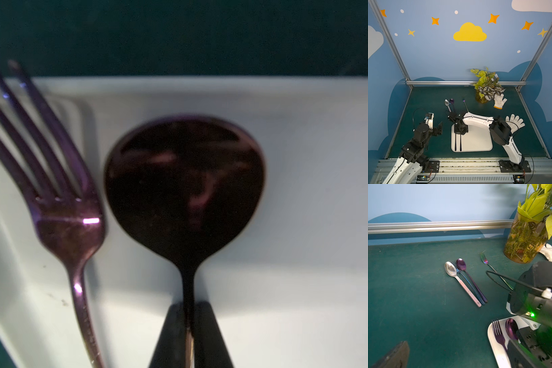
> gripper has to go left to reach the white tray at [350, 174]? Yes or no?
no
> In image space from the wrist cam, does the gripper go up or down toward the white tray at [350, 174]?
up
